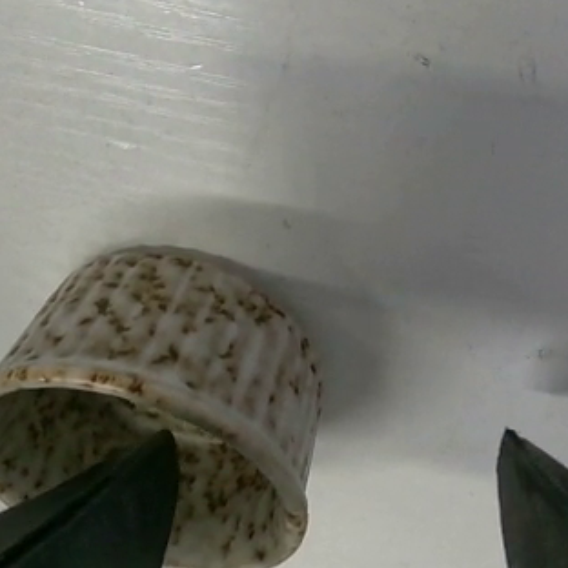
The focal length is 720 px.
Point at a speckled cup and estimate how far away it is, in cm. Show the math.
Location: (150, 341)
Opposite edges: (16, 340), (309, 467)
Span in the image = sqrt((309 - 16)**2 + (467 - 340)**2) = 319 px
Actual span ~ 6.0 cm
Distance = focal length * actual span / span in the image = 720 * 6.0 / 319 = 13.5 cm
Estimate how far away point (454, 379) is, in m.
0.163
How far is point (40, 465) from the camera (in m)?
0.163
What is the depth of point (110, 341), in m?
0.127
